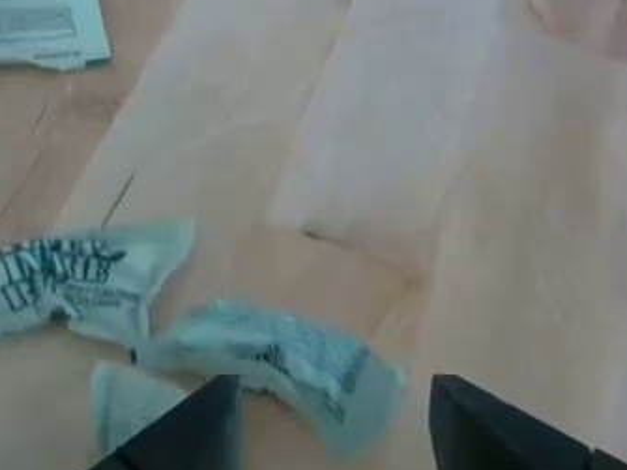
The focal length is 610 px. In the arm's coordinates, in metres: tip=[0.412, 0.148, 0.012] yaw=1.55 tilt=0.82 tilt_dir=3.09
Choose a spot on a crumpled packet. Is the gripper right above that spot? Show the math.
Crumpled packet: at (277, 360)
Spot straight below the gripper: (346, 421)
Error right in the image ~ -0.013 m
Error up in the image ~ 0.012 m
Image right, in the arm's axes = (cos(yaw), sin(yaw)) = (cos(1.55), sin(1.55)) = (0.021, 1.000)
Image up, in the arm's axes = (-sin(yaw), cos(yaw)) = (-1.000, 0.021)
Move = error right * image right + error up * image up = -0.013 * (0.021, 1.000) + 0.012 * (-1.000, 0.021) = (-0.012, -0.013) m
New position = tip + move = (0.412, 0.148) + (-0.012, -0.013) = (0.400, 0.135) m
Length of the move = sqrt((-0.012)**2 + (-0.013)**2) = 0.018 m
Lined up (within 0.02 m)? 0.018 < 0.02, so yes
